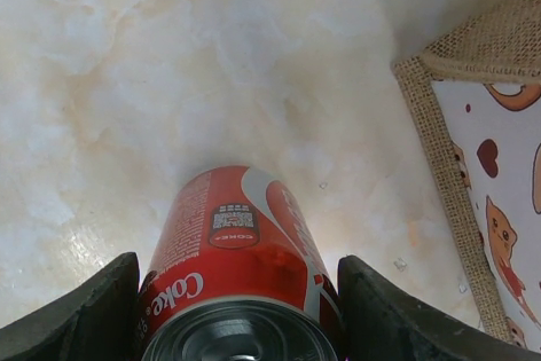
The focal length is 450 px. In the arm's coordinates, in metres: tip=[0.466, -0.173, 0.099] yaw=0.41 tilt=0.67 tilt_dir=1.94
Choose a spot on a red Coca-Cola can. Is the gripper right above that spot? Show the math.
Red Coca-Cola can: at (238, 336)
Where the gripper would land: (241, 267)
Gap right in the image ≈ -0.001 m
Gap up in the image ≈ -0.004 m
Image right, in the arm's axes = (cos(yaw), sin(yaw)) = (cos(0.41), sin(0.41)) = (0.917, 0.399)
Image up, in the arm's axes = (-sin(yaw), cos(yaw)) = (-0.399, 0.917)
Move = gap right × image right + gap up × image up = -0.001 × (0.917, 0.399) + (-0.004) × (-0.399, 0.917) = (0.001, -0.004) m
Target = tip + move = (0.466, -0.173) + (0.001, -0.004) = (0.467, -0.177) m
Length of the move = √(0.001² + (-0.004)²) = 0.004 m
Lined up (within 0.02 m)? 0.004 < 0.02, so yes
